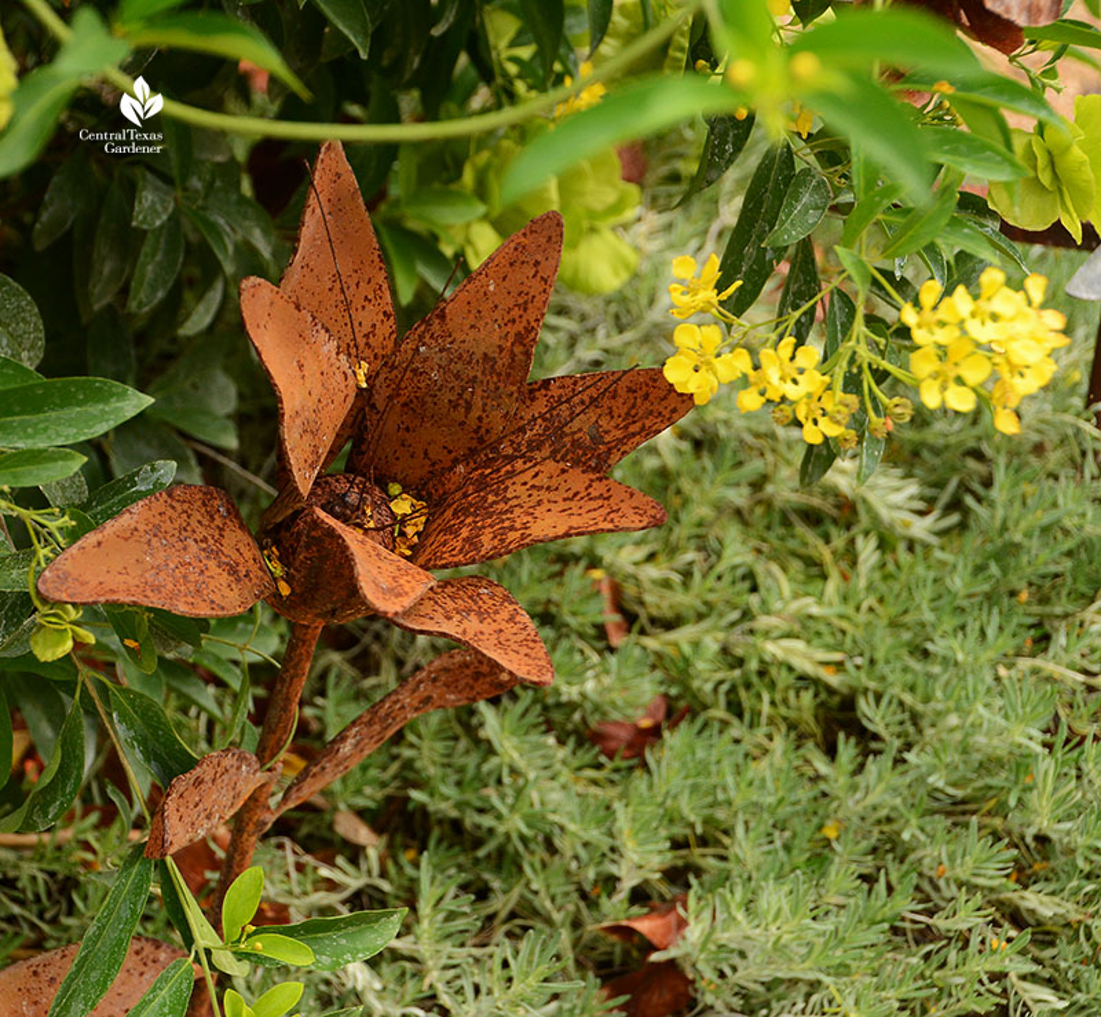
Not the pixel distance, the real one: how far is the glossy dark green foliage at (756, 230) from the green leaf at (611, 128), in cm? 25.3cm
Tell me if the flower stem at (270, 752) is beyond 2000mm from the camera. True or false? False
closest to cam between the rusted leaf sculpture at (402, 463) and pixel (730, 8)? Pixel (730, 8)
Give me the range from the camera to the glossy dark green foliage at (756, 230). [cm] 69.3cm
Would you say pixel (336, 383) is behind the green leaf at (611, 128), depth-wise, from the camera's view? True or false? True
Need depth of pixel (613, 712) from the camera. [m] 0.917m
